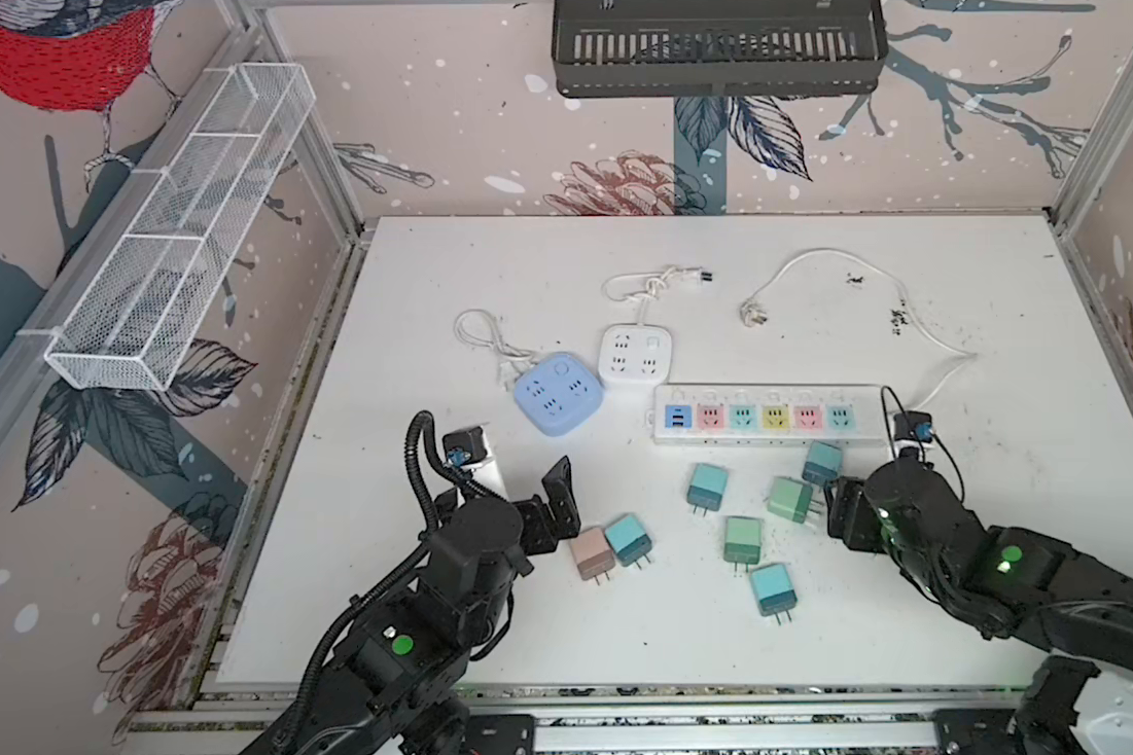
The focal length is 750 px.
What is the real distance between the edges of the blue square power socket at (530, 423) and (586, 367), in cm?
10.4
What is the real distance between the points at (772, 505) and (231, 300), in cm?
73.8
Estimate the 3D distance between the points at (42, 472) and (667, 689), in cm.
64.1
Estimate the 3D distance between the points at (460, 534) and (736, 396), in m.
0.469
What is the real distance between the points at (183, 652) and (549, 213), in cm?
76.7
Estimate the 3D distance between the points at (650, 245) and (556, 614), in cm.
57.1
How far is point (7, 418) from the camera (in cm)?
59.9
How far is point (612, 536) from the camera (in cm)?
87.5
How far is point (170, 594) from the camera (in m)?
0.842
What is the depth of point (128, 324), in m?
0.714
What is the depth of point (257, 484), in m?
1.002
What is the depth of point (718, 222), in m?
1.282
